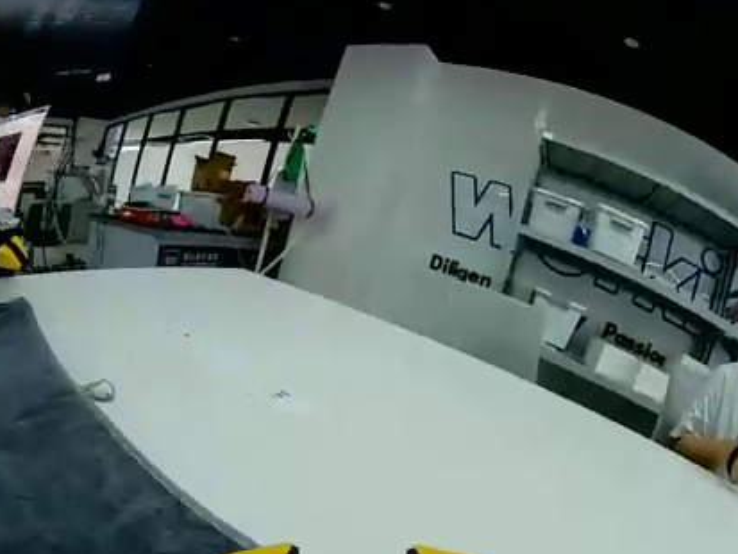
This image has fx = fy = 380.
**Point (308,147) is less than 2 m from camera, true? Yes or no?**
no

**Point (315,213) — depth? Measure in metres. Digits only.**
2.86

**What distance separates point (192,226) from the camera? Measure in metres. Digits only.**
2.38

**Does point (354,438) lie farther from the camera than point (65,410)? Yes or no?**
yes

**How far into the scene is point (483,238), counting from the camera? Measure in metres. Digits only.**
2.52

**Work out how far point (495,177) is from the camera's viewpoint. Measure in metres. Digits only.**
2.49

